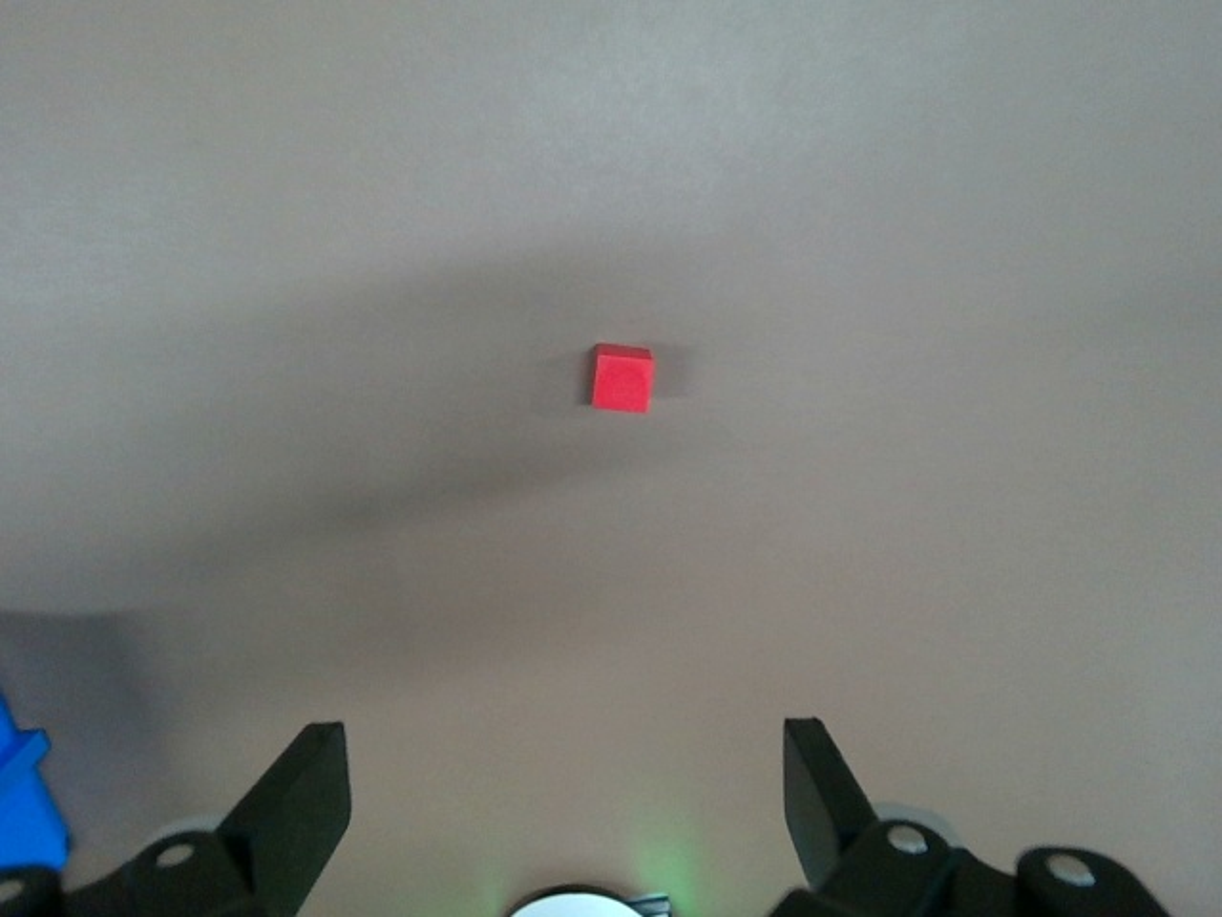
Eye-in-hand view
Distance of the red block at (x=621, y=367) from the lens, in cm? roughly 47.4 centimeters
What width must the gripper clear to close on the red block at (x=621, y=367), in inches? roughly 1.4 inches
